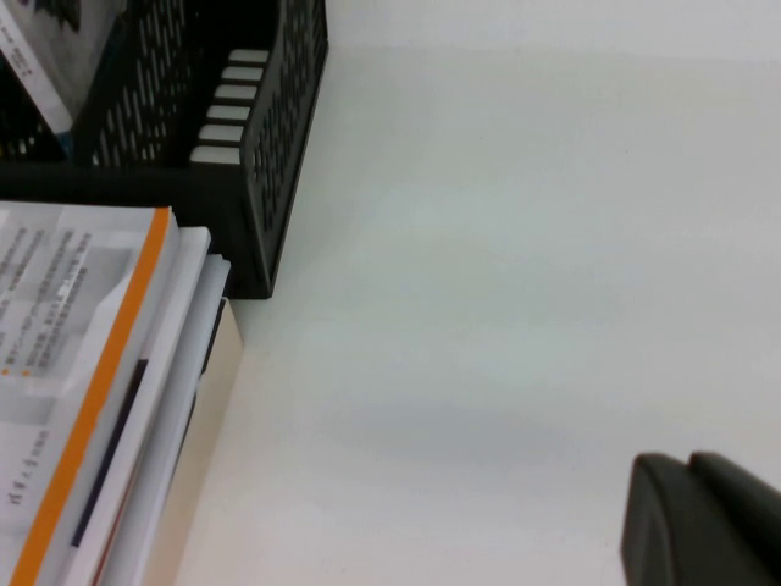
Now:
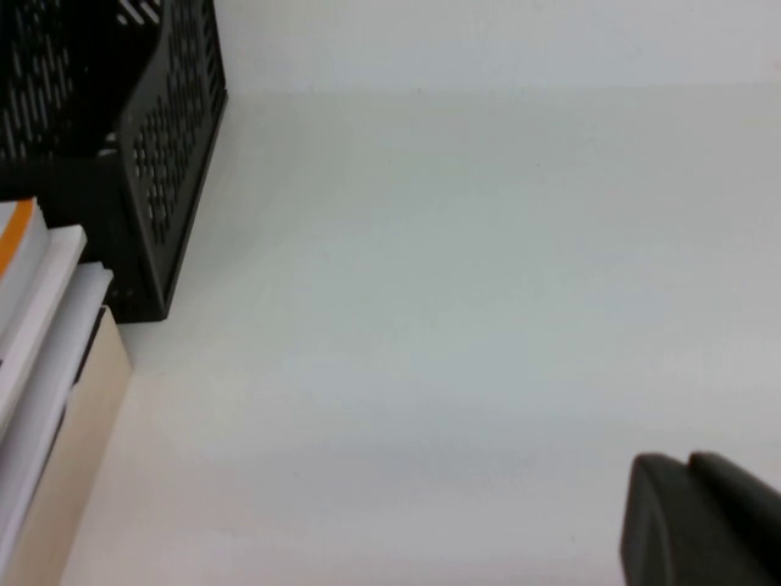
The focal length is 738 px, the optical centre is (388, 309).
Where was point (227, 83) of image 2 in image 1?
[329, 34]
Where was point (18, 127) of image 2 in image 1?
[144, 104]
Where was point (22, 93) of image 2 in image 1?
[147, 70]
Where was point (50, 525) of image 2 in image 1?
[184, 493]
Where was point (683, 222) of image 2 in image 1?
[761, 231]
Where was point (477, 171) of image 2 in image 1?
[565, 155]
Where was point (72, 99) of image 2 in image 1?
[187, 58]
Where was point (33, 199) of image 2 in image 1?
[169, 208]
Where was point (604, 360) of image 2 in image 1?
[661, 376]
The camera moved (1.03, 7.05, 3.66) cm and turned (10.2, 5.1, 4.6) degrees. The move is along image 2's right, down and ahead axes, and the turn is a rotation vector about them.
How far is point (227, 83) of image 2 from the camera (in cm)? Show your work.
In image 1: (329, 34)
Lens distortion: small
With the camera's turn undone = (329, 34) rotated by (-10.2, -5.1, -4.6) degrees = (251, 181)
Parallax in y = 181 − 83 = 98 px
Pixels from centre = 181 − 309 = -128 px
Depth = (focal length × move down − pixels from centre × move ahead) / parallax = (738 × 7.05 − (-128) × 3.66) / 98 = (5202.9 − (-468.48)) / 98 = 5671.38 / 98 = 57.9 cm
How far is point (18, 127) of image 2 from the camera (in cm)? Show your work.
In image 1: (144, 104)
Lens distortion: small
With the camera's turn undone = (144, 104) rotated by (-10.2, -5.1, -4.6) degrees = (67, 258)
Parallax in y = 258 − 127 = 131 px
Pixels from centre = 258 − 309 = -51 px
Depth = (focal length × move down − pixels from centre × move ahead) / parallax = (738 × 7.05 − (-51) × 3.66) / 131 = (5202.9 − (-186.66)) / 131 = 5389.56 / 131 = 41.1 cm
